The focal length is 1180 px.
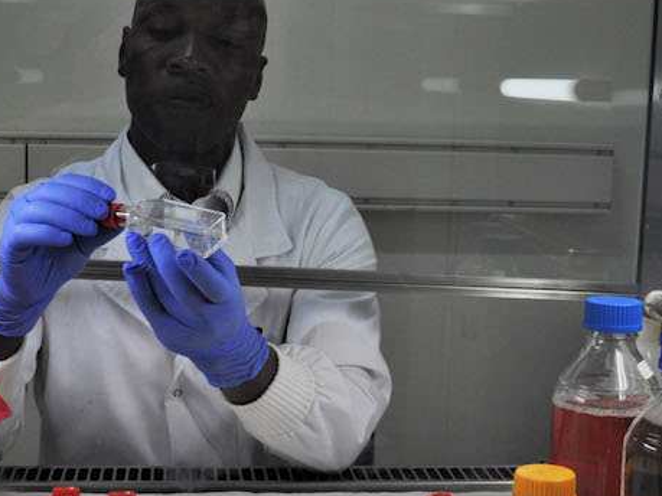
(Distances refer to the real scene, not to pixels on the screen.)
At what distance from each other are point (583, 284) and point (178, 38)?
26.3 inches

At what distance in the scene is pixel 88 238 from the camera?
4.68 ft

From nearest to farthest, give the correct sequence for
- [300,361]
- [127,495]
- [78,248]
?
1. [127,495]
2. [78,248]
3. [300,361]

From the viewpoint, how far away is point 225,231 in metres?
1.52

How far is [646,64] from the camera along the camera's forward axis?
1709 millimetres

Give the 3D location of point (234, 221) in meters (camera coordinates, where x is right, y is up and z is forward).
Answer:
(-0.13, 0.04, 1.64)

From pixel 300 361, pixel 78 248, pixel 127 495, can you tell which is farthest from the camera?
pixel 300 361

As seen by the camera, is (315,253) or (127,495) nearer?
(127,495)

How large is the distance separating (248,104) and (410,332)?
46 cm

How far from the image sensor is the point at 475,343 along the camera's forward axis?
73.0 inches

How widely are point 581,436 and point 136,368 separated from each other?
0.70 m

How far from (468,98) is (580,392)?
16.6 inches

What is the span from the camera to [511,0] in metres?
1.58

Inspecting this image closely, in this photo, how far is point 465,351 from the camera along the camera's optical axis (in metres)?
1.86

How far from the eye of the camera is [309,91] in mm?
1587

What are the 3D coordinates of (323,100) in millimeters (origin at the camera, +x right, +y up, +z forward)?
(-10, 196, 1593)

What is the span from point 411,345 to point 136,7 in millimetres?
667

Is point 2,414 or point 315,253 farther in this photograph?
point 315,253

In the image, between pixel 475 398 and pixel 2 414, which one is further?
pixel 475 398

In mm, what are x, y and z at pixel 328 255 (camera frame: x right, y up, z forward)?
(-4, -11, 1657)

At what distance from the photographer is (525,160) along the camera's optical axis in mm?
1656

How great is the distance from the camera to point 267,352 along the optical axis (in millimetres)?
1622

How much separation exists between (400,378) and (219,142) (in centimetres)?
49
